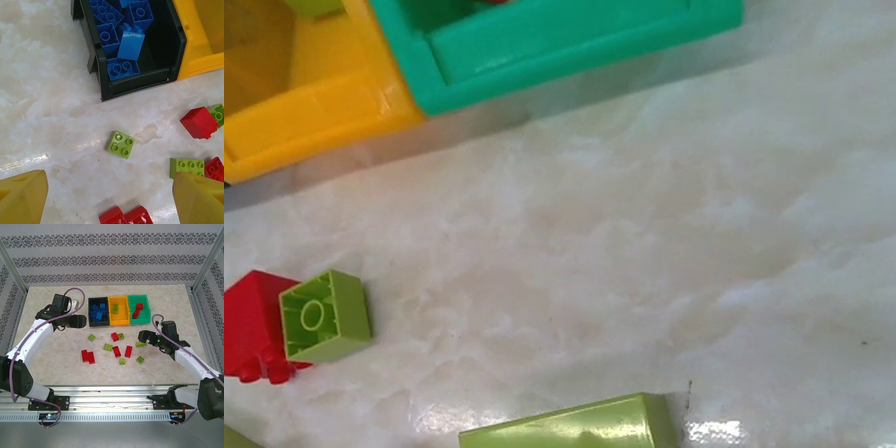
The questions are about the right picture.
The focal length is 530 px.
checking depth order, the red block @ (247,325) or the green bin @ (570,33) nearer the camera? Answer in JSON. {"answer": "green bin"}
The lime cube @ (325,314) — how wide is it in reality in m? Answer in JSON. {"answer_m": 0.038}
What is the Euclidean distance between the green bin @ (570,33) and the red block @ (247,325) in m? Answer in JSON. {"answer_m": 0.179}
What is the true 3D distance from the long lime brick @ (569,446) to the lime cube @ (325,314) in m? Answer in JSON. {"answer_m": 0.124}
